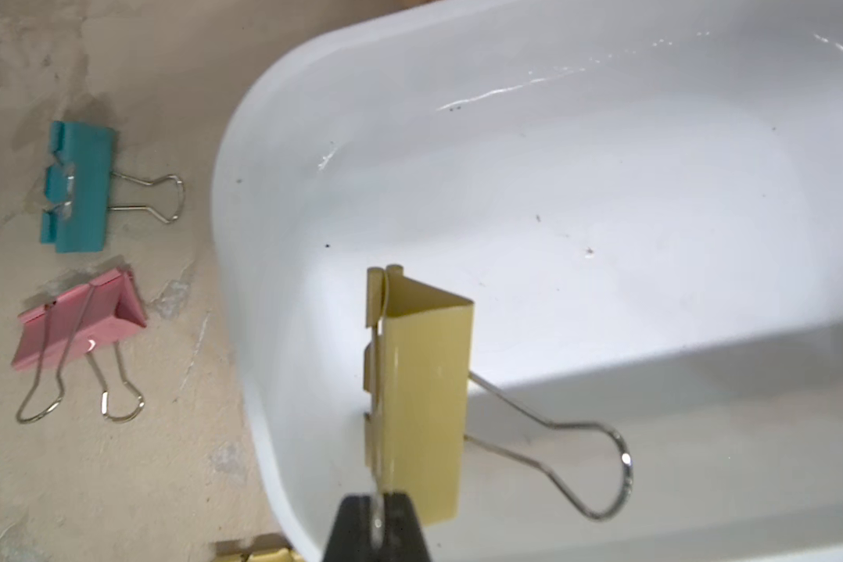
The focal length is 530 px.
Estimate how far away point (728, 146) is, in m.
0.20
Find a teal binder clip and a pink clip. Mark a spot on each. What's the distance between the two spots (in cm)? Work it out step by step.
Teal binder clip: pixel (78, 178), depth ≈ 21.1 cm
Pink clip: pixel (115, 318), depth ≈ 21.1 cm
Gap across the image ≈ 5.5 cm
Depth gap = 21.1 − 21.1 = 0.0 cm
Distance = √(gap across the image² + depth gap²) = √(5.5² + 0.0²) = 5.5 cm
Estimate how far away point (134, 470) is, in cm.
22.6
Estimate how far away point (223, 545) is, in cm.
22.3
